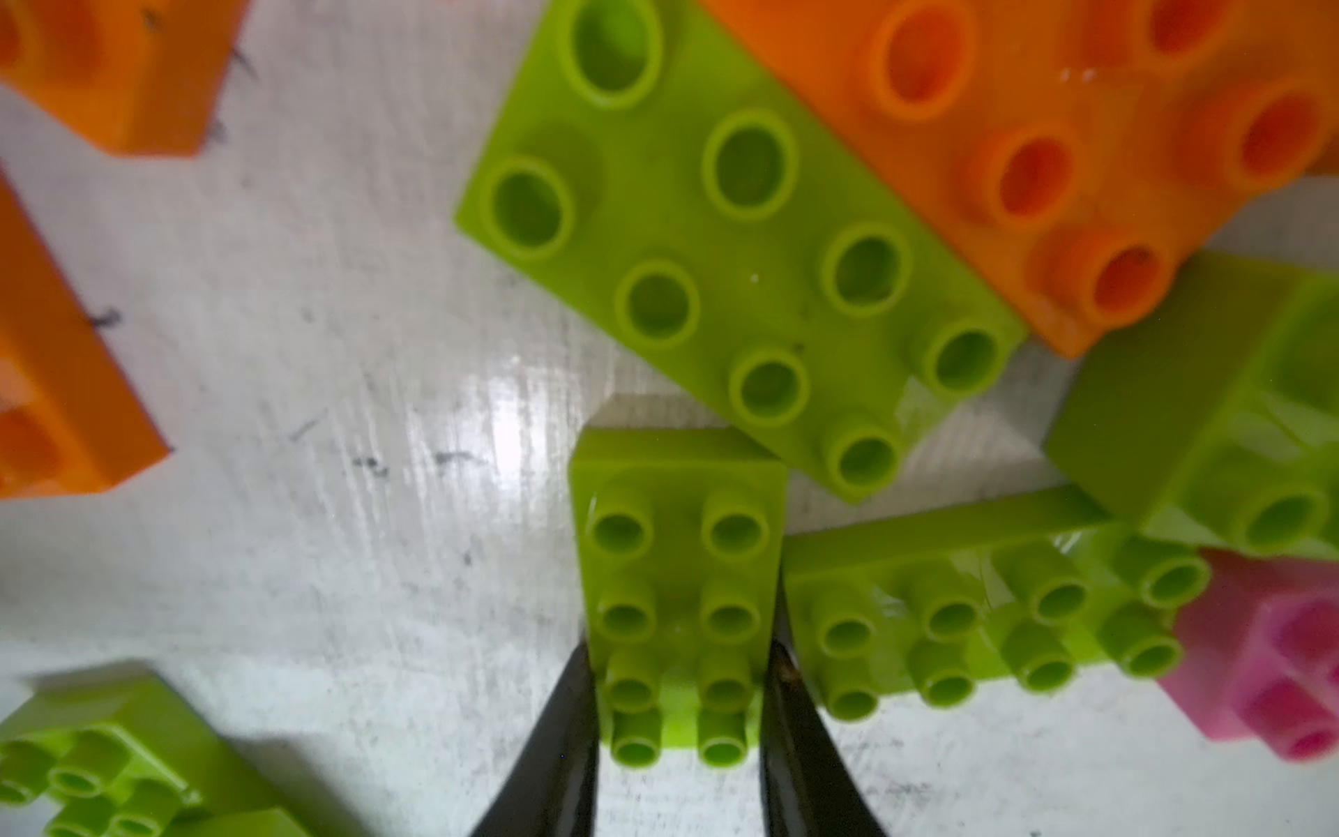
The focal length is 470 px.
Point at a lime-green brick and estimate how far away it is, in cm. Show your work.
Location: (681, 566)
Edges: (585, 598), (775, 598)
Span in pixels = 775 − 585 = 190 px
Real span ≈ 3.2 cm
Depth = focal length × real span / span in pixels = 470 × 3.2 / 190 = 7.9 cm
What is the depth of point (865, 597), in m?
0.076
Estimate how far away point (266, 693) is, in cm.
10.3
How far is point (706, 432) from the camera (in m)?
0.074
